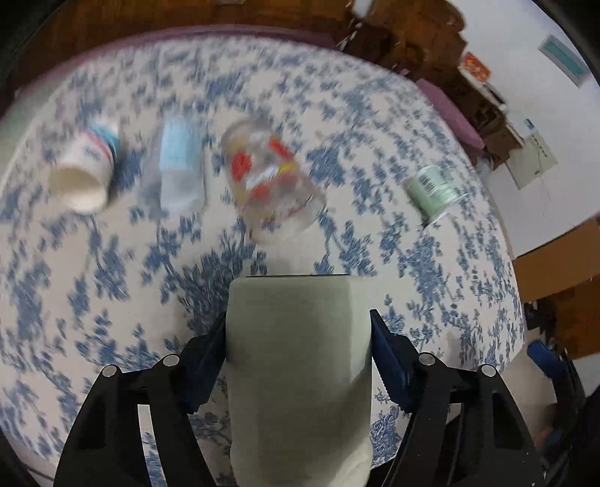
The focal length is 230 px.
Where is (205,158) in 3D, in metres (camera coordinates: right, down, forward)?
(-0.100, -0.103, 0.216)

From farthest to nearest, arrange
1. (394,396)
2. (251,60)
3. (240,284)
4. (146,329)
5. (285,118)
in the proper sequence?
1. (251,60)
2. (285,118)
3. (146,329)
4. (240,284)
5. (394,396)

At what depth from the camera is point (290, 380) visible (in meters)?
0.083

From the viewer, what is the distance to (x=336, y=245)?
0.222 m

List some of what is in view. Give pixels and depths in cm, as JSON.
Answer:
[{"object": "pale cup", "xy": [300, 374], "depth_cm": 8.3}]

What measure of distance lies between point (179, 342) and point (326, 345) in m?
0.128

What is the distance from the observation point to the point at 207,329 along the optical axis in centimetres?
16.4

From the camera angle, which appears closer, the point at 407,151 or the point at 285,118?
the point at 285,118

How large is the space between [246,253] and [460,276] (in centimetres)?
28.2

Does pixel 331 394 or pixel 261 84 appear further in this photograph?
pixel 261 84

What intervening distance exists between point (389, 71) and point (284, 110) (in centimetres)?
51.8

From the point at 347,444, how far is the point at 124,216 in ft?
0.794

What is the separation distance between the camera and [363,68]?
43.4 centimetres

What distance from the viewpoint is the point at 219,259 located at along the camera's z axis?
0.186 m

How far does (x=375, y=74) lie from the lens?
44.0 centimetres

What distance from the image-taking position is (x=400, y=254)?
0.795 ft

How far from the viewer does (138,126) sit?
204 millimetres

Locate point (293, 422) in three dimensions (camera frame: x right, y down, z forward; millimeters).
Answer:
(-2, 70, 77)
